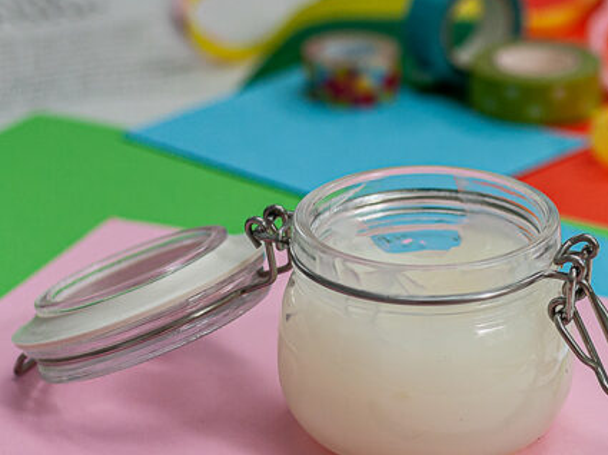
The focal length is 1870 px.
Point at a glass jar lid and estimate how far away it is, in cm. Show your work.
Position in the image: (140, 304)
Opposite edges: (17, 364), (261, 255)
Apparent size = √((261 - 17)² + (364 - 255)²) = 267 px
Actual size ≈ 7.0 cm
Depth = focal length × actual size / apparent size = 1870 × 7.0 / 267 = 49.0 cm
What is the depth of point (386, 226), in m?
0.517
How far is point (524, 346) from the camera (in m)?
0.482
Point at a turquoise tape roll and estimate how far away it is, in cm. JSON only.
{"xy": [441, 19], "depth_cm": 77.5}
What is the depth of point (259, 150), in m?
0.719
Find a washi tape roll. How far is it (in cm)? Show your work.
Position in the image: (535, 82)
Opposite edges: (469, 82), (600, 83)
Apparent size = √((600 - 469)² + (83 - 82)²) = 131 px
Actual size ≈ 5.3 cm
Depth = focal length × actual size / apparent size = 1870 × 5.3 / 131 = 75.7 cm
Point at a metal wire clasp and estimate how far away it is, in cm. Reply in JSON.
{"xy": [570, 314], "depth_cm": 48.3}
